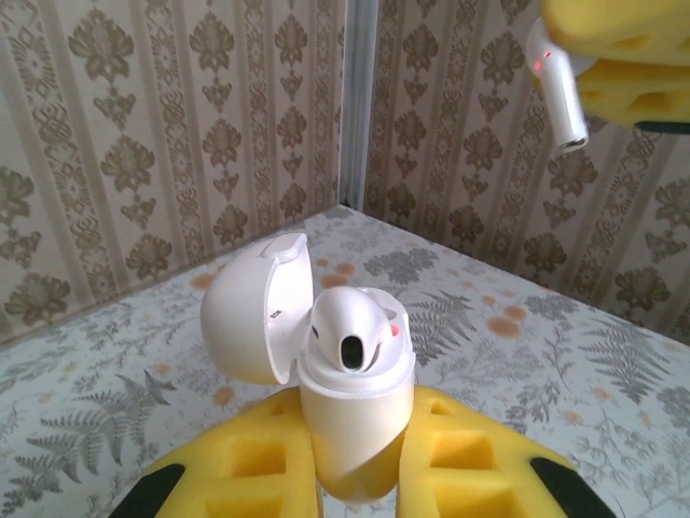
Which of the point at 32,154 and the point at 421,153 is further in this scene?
the point at 421,153

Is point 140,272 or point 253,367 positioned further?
point 140,272

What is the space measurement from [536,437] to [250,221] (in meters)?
0.535

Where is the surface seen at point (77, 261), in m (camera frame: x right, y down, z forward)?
(-0.344, 0.003, 0.527)

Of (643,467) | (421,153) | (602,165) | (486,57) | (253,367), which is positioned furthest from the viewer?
(421,153)

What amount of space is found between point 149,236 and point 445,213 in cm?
49.8

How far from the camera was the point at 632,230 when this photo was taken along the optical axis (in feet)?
1.908

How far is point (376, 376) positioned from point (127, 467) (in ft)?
1.261

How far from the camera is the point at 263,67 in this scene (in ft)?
2.075

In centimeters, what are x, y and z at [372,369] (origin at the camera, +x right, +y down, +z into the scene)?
(0.4, 1.7, 6.7)

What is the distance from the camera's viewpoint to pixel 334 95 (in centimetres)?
77.0

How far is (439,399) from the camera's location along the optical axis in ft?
0.264

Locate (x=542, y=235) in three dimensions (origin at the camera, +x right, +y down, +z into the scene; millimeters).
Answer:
(310, -38, 668)

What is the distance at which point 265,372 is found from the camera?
6.7 cm

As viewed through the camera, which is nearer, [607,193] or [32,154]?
[32,154]

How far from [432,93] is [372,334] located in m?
0.711

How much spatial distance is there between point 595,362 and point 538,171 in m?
0.292

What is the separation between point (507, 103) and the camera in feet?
2.067

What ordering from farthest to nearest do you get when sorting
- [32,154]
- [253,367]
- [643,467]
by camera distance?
[32,154] > [643,467] > [253,367]

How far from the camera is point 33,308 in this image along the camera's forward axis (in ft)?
1.663

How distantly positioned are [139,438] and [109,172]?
1.062 ft

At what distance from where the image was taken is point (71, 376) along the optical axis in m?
0.437

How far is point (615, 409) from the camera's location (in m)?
0.439
